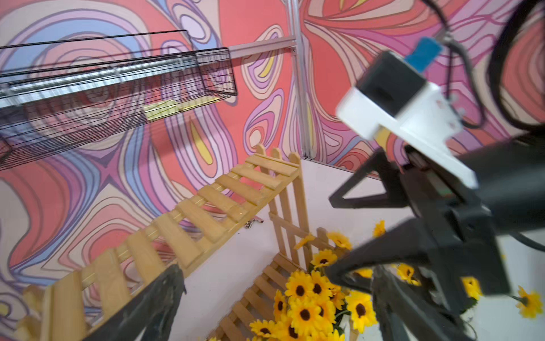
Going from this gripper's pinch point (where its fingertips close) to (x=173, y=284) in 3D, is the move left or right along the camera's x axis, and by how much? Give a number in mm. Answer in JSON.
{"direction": "left", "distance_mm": 47}

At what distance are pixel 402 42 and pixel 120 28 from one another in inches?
26.98

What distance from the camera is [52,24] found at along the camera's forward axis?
0.344 m

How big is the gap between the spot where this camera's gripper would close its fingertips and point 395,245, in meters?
0.076

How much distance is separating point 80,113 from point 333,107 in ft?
2.393

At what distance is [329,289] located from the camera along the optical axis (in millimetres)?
238

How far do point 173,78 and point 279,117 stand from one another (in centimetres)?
40.9

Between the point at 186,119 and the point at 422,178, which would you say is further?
the point at 186,119

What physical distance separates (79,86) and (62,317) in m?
0.365

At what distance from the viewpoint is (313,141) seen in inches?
35.13

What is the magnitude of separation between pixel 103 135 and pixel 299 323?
1.647 ft

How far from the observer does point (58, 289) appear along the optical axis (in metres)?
0.179

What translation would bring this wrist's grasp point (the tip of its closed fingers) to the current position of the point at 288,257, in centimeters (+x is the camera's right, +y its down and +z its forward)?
(3.7, 15.5, 37.3)

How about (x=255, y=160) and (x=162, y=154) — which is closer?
(x=255, y=160)

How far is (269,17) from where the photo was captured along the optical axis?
2.118 feet

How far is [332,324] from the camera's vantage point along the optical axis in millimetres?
225

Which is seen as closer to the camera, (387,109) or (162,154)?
(387,109)

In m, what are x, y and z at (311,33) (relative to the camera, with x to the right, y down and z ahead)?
(0.136, -0.447, 0.679)

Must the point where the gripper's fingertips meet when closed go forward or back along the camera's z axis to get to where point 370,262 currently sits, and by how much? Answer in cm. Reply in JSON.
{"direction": "forward", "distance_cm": 3.2}

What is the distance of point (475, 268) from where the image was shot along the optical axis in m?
0.101

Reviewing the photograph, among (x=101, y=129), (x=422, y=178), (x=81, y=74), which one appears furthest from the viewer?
(x=101, y=129)

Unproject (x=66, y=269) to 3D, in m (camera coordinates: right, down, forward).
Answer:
(-0.456, 0.209, 0.418)

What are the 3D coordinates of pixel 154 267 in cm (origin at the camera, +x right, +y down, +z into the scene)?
(-11.3, 8.9, 18.1)

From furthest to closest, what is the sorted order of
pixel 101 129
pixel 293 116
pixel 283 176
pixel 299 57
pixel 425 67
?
1. pixel 293 116
2. pixel 299 57
3. pixel 101 129
4. pixel 283 176
5. pixel 425 67

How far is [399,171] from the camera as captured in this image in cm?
19.4

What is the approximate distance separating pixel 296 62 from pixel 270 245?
2.115 feet

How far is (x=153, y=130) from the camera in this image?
489 millimetres
